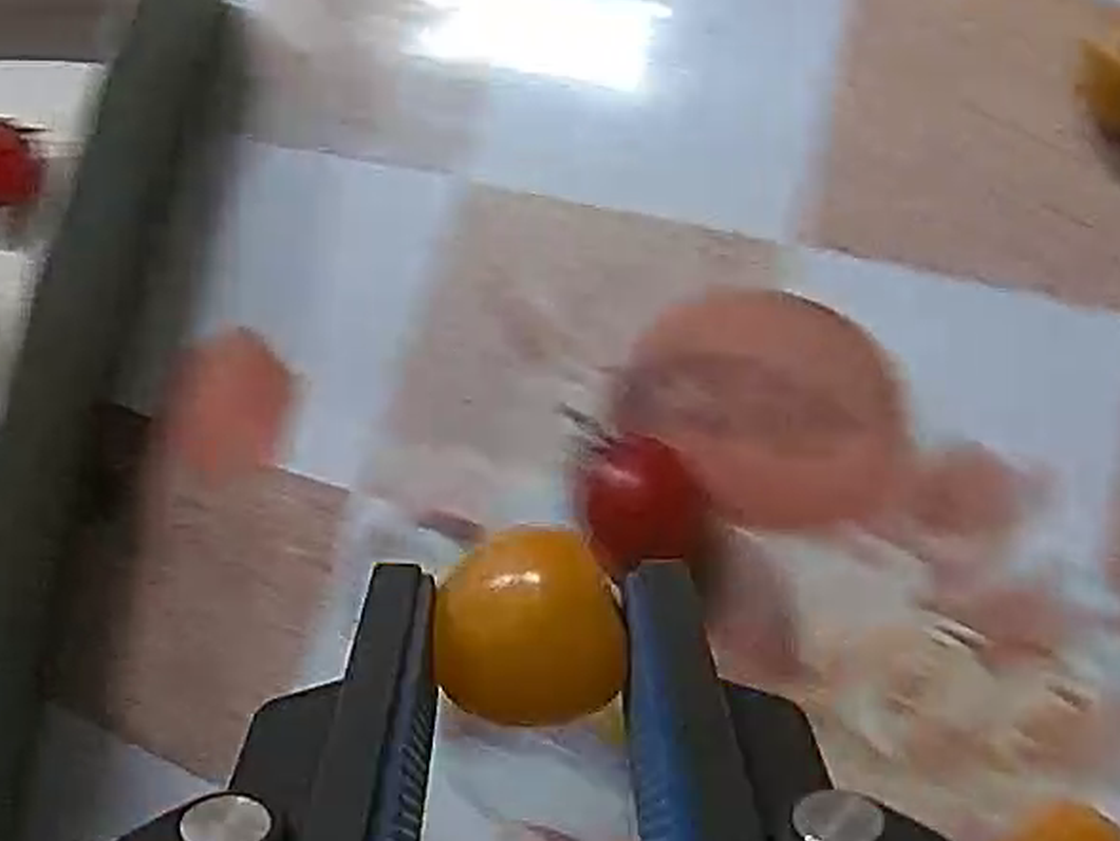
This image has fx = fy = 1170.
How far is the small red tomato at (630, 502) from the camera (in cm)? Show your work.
Real size ≈ 1.9 cm
Endpoints: (582, 513), (701, 487)
Size in pixels = √((701 - 582)² + (513 - 487)²) = 122 px
Depth = focal length · real size / size in pixels = 1170 · 1.9 / 122 = 18.2 cm
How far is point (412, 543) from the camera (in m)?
0.21
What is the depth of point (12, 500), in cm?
20.8
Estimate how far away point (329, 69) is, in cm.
24.6
